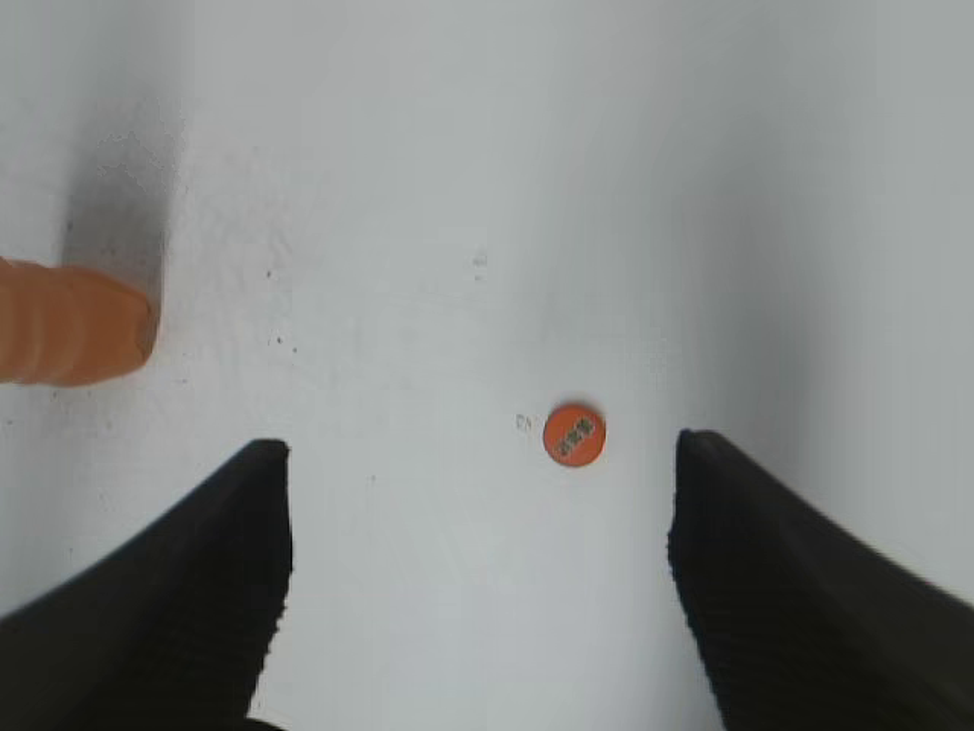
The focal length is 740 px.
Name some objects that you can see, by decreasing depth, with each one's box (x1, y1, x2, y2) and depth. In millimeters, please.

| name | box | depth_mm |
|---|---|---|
| orange round disc | [543, 404, 606, 468] | 345 |
| orange plastic bottle | [0, 259, 152, 387] | 326 |

